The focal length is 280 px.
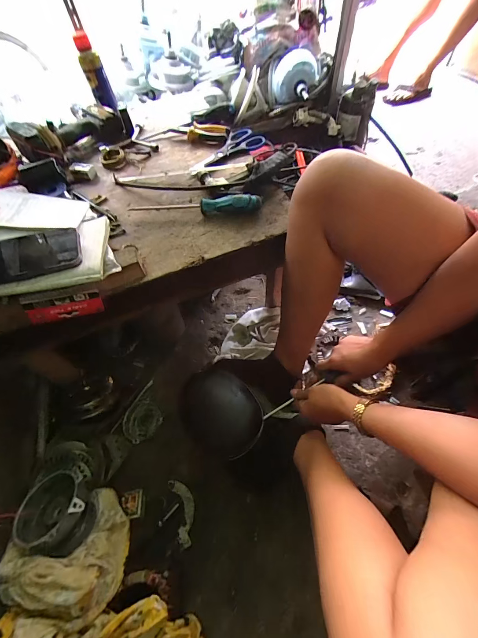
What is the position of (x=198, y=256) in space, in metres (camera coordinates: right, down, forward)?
(-0.068, -0.106, 0.480)

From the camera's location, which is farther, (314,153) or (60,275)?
(314,153)

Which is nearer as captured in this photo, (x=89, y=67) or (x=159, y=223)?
(x=159, y=223)

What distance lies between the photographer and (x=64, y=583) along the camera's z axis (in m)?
0.377

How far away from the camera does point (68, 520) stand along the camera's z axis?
426 millimetres

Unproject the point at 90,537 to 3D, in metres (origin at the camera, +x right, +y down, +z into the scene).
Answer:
(-0.231, 0.340, 0.443)

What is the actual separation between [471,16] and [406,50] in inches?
16.03

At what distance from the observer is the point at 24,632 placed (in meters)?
0.356

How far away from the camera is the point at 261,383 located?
644 mm

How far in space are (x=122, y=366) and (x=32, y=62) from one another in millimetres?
1055

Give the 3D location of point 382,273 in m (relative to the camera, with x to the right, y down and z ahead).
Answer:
(0.221, -0.069, 0.437)

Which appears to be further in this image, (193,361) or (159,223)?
(193,361)

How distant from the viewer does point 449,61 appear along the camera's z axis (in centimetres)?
137.0

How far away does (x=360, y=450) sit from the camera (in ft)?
1.973

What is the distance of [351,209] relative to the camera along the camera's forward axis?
410mm

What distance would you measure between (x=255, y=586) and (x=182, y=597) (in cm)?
12.7

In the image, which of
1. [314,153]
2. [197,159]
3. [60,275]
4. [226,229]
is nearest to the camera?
[60,275]

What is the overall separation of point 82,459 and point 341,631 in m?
0.470

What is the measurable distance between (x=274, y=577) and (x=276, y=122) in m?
1.234

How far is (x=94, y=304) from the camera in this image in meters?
0.440

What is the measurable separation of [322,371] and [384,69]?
1.735m

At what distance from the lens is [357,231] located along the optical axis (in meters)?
0.420

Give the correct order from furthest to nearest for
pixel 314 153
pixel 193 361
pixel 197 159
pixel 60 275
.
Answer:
1. pixel 314 153
2. pixel 193 361
3. pixel 197 159
4. pixel 60 275
